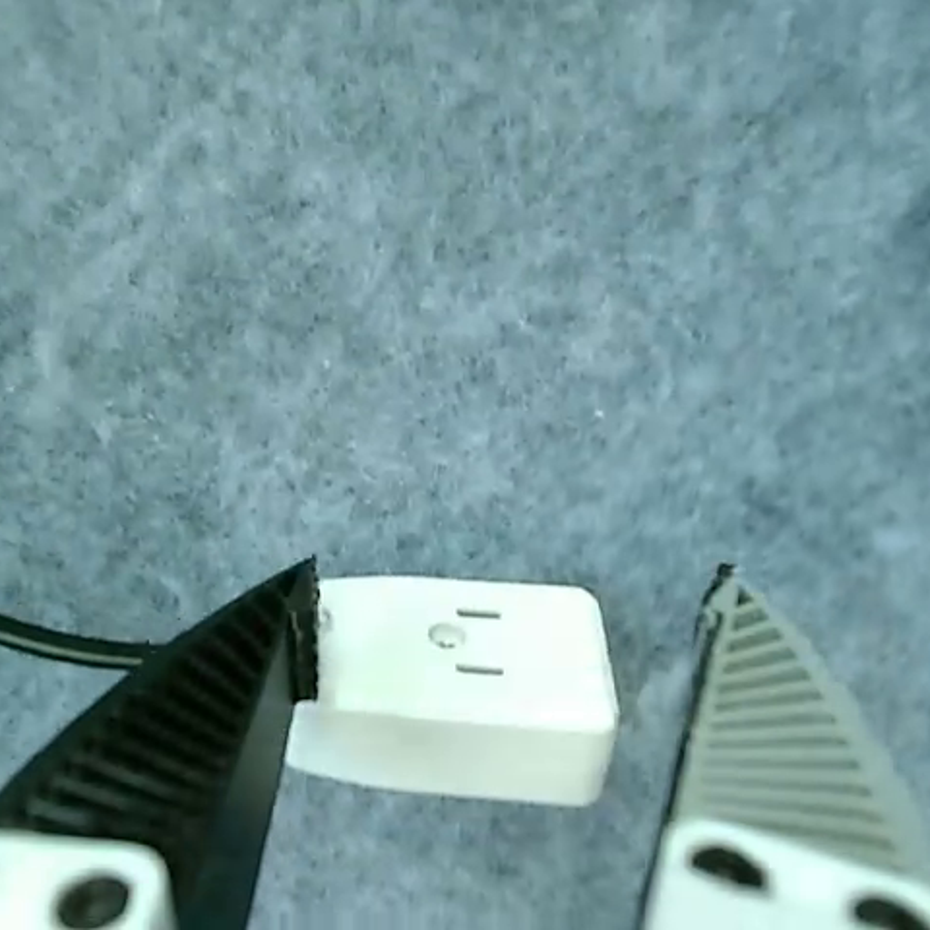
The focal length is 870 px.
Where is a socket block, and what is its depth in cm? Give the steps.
Position in the image: (452, 688)
Edge pixels: (447, 795), (466, 579)
Size in the image = √((466 − 447)² + (795 − 579)²) = 217 px
Real size ≈ 3.3 cm
Distance from the camera = focal length × real size ÷ size in the image = 870 × 3.3 ÷ 217 = 13.2 cm
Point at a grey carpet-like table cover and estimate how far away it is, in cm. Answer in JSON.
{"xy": [328, 233], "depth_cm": 13.0}
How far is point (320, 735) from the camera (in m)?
0.129
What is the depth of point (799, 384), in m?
0.135
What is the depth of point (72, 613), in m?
0.154
